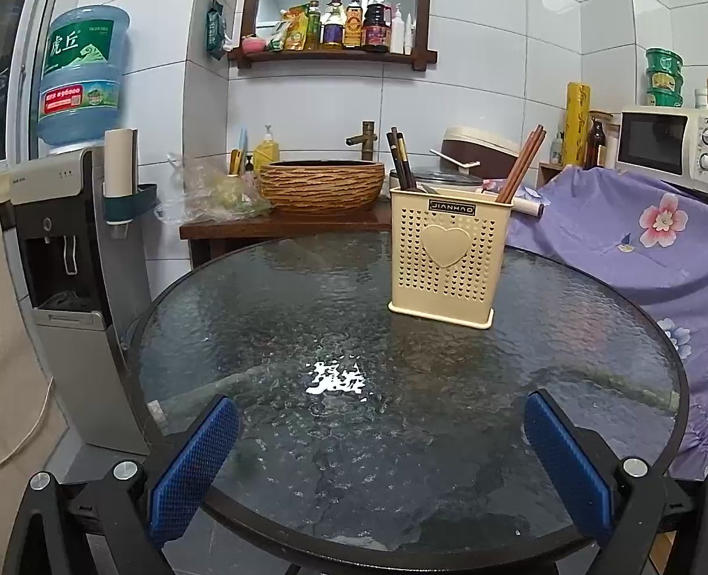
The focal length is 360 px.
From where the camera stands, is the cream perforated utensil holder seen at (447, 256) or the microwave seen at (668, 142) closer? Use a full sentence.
For the cream perforated utensil holder seen at (447, 256) versus the microwave seen at (668, 142), closer to the camera is the cream perforated utensil holder.
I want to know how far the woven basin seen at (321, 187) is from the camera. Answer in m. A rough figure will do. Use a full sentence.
The range from the camera to the woven basin seen at (321, 187) is 0.93m.
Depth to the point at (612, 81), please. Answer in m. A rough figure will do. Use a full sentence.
From where the picture was taken, the point at (612, 81) is about 0.96m away.
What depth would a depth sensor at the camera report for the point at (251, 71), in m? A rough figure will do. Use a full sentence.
Measured from the camera, the point at (251, 71) is 1.15m away.
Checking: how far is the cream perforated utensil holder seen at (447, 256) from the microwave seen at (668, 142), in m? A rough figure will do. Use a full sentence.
The vector from the cream perforated utensil holder seen at (447, 256) to the microwave seen at (668, 142) has a length of 0.95m.
